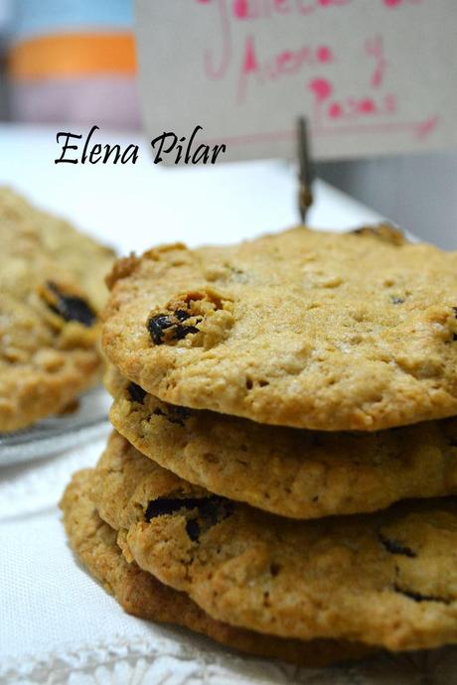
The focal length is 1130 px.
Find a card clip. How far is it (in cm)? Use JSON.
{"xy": [304, 169], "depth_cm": 29.9}
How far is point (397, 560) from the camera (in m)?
0.214
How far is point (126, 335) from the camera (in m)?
0.231
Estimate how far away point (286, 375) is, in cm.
21.4
